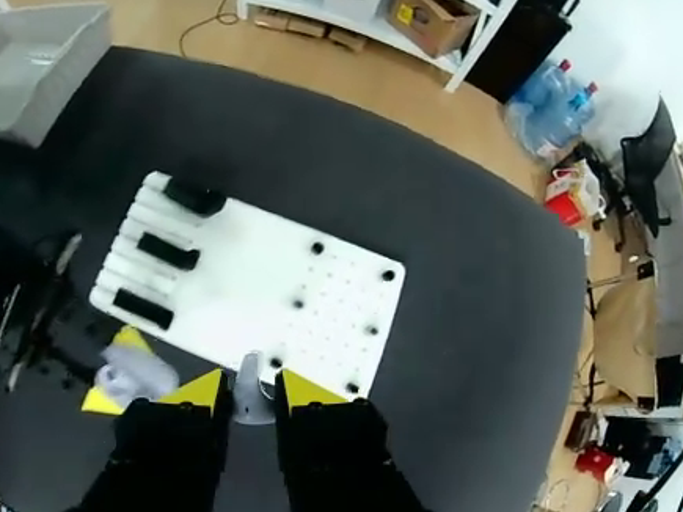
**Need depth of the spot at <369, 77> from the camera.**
55.9 inches.

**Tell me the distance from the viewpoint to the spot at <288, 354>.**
11.9 inches.

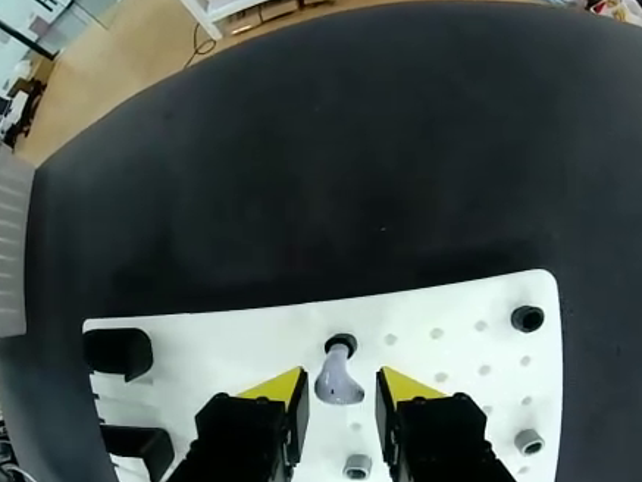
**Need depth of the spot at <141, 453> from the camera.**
4.3 inches.

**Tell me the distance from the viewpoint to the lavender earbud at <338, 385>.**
3.6 inches.

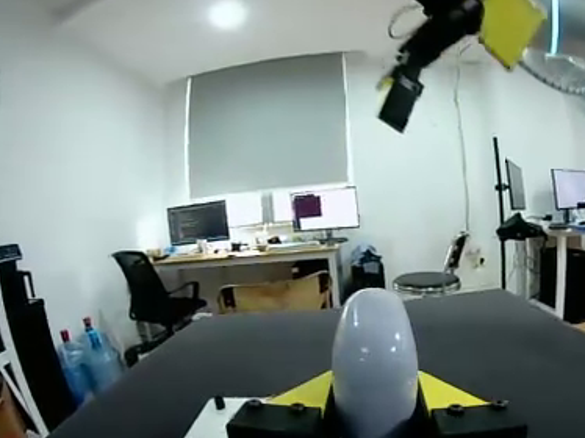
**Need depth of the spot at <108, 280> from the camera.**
90.1 inches.

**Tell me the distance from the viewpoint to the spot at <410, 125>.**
110.0 inches.

